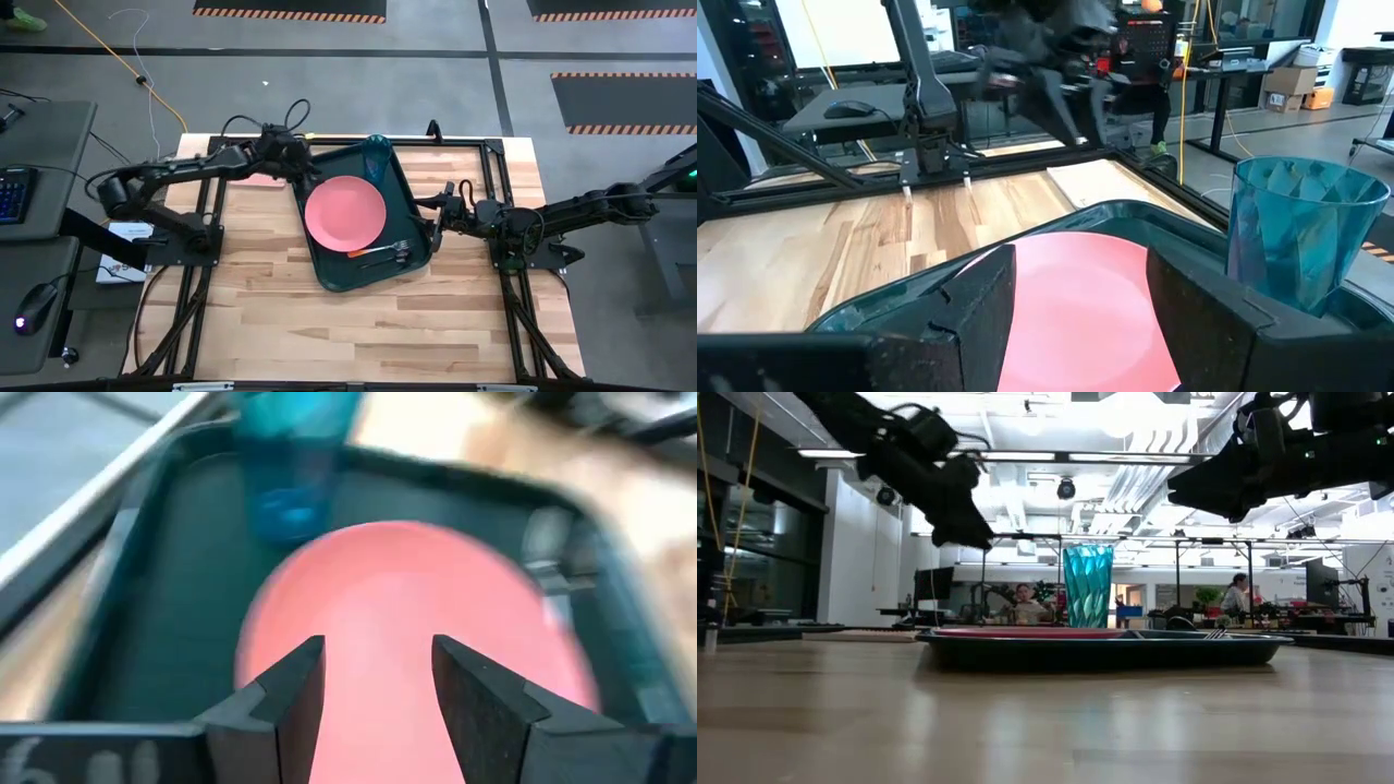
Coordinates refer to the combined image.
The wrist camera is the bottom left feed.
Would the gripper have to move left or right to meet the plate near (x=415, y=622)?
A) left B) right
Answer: B) right
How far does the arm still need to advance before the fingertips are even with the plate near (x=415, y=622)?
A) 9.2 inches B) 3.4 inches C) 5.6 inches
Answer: C) 5.6 inches
